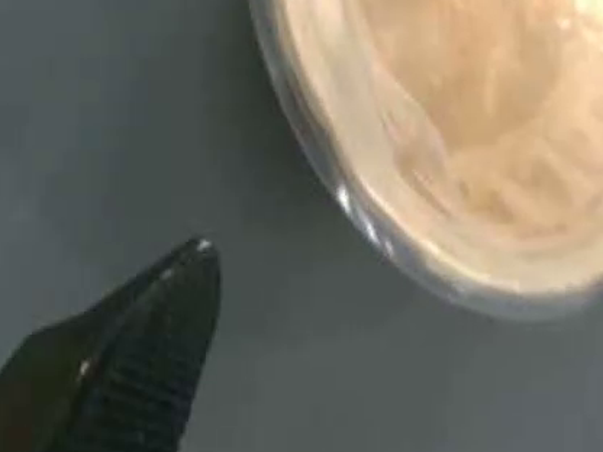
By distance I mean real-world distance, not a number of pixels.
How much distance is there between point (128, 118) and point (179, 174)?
18mm

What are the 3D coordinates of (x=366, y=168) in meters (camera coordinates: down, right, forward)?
(-0.010, 0.016, 0.176)

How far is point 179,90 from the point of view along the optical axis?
22.2 cm

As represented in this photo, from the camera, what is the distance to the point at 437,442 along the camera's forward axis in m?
0.26

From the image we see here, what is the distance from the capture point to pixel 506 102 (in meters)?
0.26

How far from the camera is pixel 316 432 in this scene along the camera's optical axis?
0.23 m

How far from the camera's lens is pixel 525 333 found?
300 mm

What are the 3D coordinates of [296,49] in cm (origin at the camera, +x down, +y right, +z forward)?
(-3.1, -0.1, 16.7)

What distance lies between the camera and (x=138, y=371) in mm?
103

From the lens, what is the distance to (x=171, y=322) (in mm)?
113

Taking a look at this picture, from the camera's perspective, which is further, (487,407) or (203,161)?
(487,407)

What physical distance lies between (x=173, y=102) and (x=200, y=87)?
10 millimetres

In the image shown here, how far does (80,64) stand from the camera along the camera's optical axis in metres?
0.21

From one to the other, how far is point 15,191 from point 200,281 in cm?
8.9

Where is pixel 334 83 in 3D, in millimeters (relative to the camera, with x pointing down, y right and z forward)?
(-26, 8, 176)

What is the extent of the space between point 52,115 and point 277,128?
6.9 cm

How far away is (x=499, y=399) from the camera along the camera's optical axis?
284mm

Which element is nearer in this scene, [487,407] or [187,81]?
[187,81]

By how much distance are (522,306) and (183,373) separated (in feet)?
0.39

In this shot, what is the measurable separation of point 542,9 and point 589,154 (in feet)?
0.18
